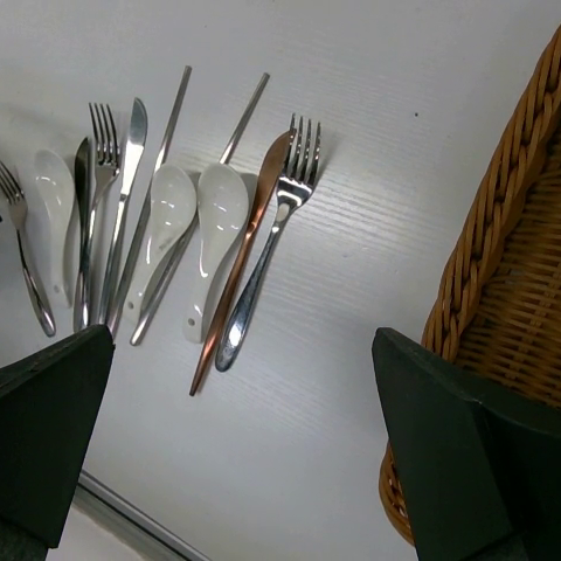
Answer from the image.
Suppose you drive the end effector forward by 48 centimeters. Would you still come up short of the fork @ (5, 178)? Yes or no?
no

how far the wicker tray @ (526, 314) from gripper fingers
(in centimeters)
19.2

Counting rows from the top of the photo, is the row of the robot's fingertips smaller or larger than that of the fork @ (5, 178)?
larger

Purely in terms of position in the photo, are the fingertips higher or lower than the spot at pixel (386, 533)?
higher

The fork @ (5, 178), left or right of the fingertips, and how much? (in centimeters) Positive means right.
-23.2

